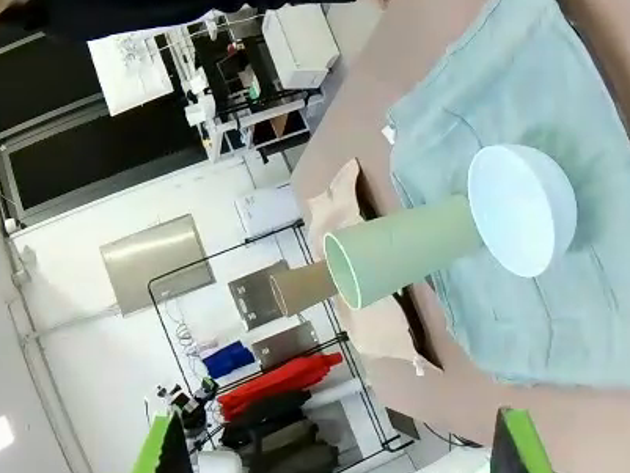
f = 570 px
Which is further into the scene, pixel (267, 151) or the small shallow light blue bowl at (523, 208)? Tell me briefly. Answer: Pixel (267, 151) lies farther out.
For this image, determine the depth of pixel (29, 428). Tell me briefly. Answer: 3.41 m from the camera.
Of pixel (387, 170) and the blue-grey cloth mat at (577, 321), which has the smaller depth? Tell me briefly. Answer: The blue-grey cloth mat at (577, 321), I think.
